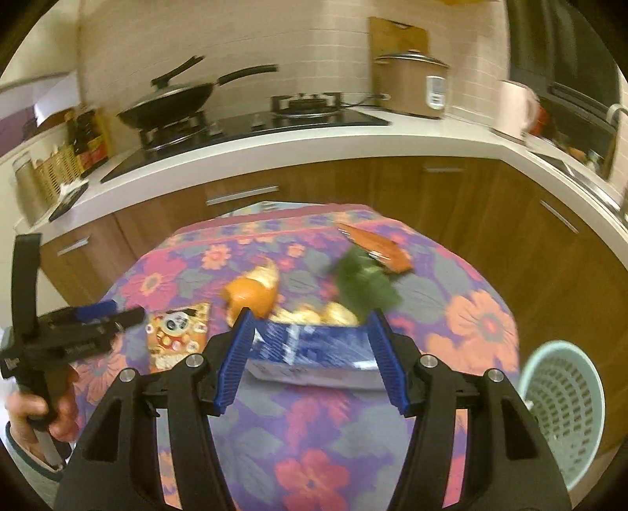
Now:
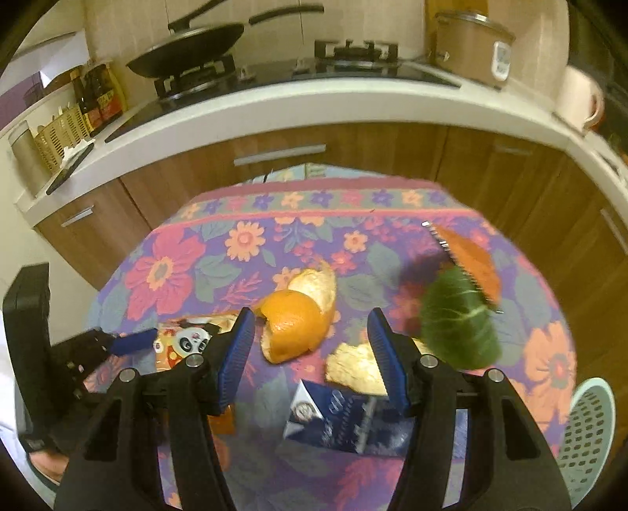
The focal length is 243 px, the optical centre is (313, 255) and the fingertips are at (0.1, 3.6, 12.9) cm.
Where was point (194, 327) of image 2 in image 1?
[177, 312]
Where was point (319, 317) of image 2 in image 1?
[264, 293]
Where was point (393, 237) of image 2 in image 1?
[325, 244]
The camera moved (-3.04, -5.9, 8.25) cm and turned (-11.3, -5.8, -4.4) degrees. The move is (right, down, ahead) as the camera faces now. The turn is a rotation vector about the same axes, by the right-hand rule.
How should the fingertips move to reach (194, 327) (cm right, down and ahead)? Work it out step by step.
Same point in image 1: (177, 312)
Lens distortion: significant, but it mostly cancels in the depth
Corrected for the turn = (177, 312) rotated by (11.3, 5.8, 4.4) degrees = (208, 253)
Disparity in y = 253 - 327 = -74 px
Pixels from centre = 253 - 255 = -2 px
Depth = (focal length * move down - pixels from centre * move ahead) / disparity = (243 * (-5.9) - (-2) * 8.25) / (-74) = (-1433.7 - (-16.5)) / (-74) = -1417.2 / (-74) = 19.2 cm
Right of the camera: about -10.7 cm
Down from the camera: about 6.4 cm
From the fingertips = (right, down, depth) - fingertips = (-10.7, 6.4, 19.2) - (0.1, 3.6, 12.9) = (-10.8, 2.8, 6.3) cm
Between the fingers? no
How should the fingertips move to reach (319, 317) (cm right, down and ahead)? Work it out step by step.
Same point in image 1: (264, 293)
Lens distortion: small
Corrected for the turn = (264, 293) rotated by (11.3, 5.8, 4.4) degrees = (289, 242)
Disparity in y = 242 - 317 = -75 px
Pixels from centre = 242 - 255 = -13 px
Depth = (focal length * move down - pixels from centre * move ahead) / disparity = (243 * (-5.9) - (-13) * 8.25) / (-75) = (-1433.7 - (-107.25)) / (-75) = -1326.45 / (-75) = 17.7 cm
Right of the camera = (x - centre x) * depth / focal length = (319 - 313) * 17.7 / 243 = 0.4 cm
Down from the camera = (y - centre y) * depth / focal length = (317 - 255) * 17.7 / 243 = 4.5 cm
From the fingertips = (right, down, depth) - fingertips = (0.4, 4.5, 17.7) - (0.1, 3.6, 12.9) = (0.3, 0.9, 4.8) cm
Between the fingers? no
